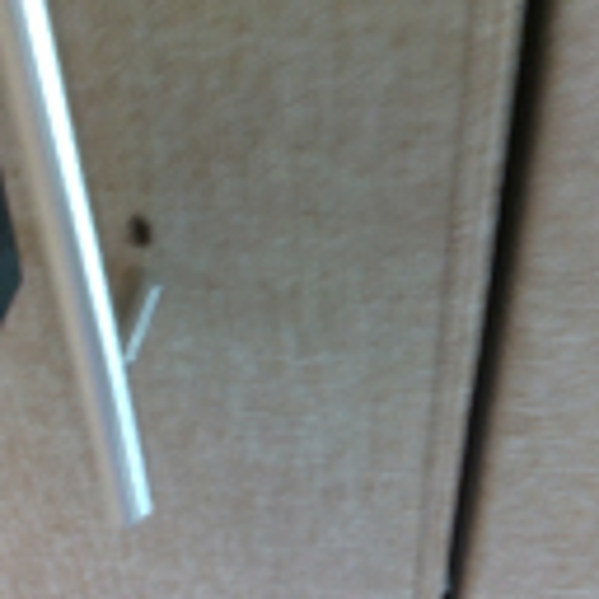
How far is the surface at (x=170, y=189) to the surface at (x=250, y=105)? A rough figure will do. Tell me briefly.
I'd say 3 centimetres.
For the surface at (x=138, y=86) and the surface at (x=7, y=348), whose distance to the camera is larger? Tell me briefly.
That's the surface at (x=7, y=348).
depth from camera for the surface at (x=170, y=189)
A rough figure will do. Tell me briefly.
Depth: 16 centimetres.
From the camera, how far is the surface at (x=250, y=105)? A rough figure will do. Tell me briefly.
The surface at (x=250, y=105) sits about 15 centimetres away.
